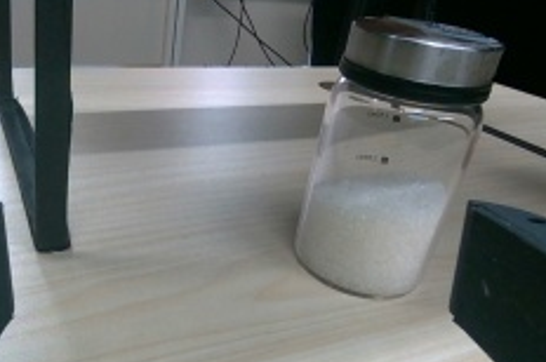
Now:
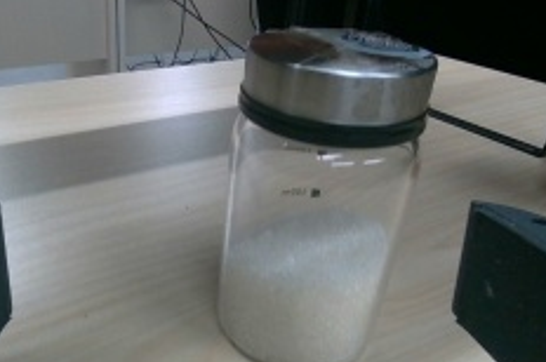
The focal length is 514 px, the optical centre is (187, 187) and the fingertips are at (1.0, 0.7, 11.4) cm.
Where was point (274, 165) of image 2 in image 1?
[361, 119]
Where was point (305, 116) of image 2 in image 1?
[396, 75]
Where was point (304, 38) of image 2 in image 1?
[397, 23]
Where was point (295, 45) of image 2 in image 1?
[391, 26]
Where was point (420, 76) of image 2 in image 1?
[489, 52]
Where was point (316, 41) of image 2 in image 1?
[406, 25]
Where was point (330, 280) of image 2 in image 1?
[400, 213]
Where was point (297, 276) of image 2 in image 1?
[374, 207]
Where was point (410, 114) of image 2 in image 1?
[479, 82]
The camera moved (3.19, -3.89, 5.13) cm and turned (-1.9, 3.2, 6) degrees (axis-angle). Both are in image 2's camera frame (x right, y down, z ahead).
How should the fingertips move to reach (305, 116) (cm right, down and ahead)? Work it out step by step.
Same point in image 1: (396, 75)
Lens distortion: small
Without the rotation = (396, 75) rotated by (1.9, -3.2, -6) degrees = (351, 40)
Disparity in y = 40 − 116 = -76 px
Pixels from centre = 40 − 187 = -147 px
Depth = (focal length × move down − pixels from centre × move ahead) / disparity = (514 × (-3.89) − (-147) × 5.13) / (-76) = (-1999.46 − (-754.11)) / (-76) = -1245.35 / (-76) = 16.4 cm
Right of the camera = (x − centre x) × depth / focal length = (305 − 187) × 16.4 / 514 = 3.8 cm
Down from the camera = (y − centre y) × depth / focal length = (116 − 187) × 16.4 / 514 = -2.3 cm
From the fingertips = (right, down, depth) − fingertips = (3.8, -2.3, 16.4) − (1.0, 0.7, 11.4) = (2.8, -3.0, 5.0) cm
Would closing now pinch that exact spot? no
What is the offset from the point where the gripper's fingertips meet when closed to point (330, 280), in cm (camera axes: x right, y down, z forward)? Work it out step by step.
Same point in image 1: (400, 213)
Lens distortion: small
Without the rotation = (400, 213) rotated by (1.9, -3.2, -6) degrees = (368, 175)
Disparity in y = 175 − 280 = -105 px
Pixels from centre = 175 − 187 = -12 px
Depth = (focal length × move down − pixels from centre × move ahead) / disparity = (514 × (-3.89) − (-12) × 5.13) / (-105) = (-1999.46 − (-61.56)) / (-105) = -1937.9 / (-105) = 18.5 cm
Right of the camera = (x − centre x) × depth / focal length = (330 − 187) × 18.5 / 514 = 5.1 cm
Down from the camera = (y − centre y) × depth / focal length = (280 − 187) × 18.5 / 514 = 3.3 cm
From the fingertips = (right, down, depth) − fingertips = (5.1, 3.3, 18.5) − (1.0, 0.7, 11.4) = (4.1, 2.6, 7.1) cm
Would closing now pinch that exact spot? no
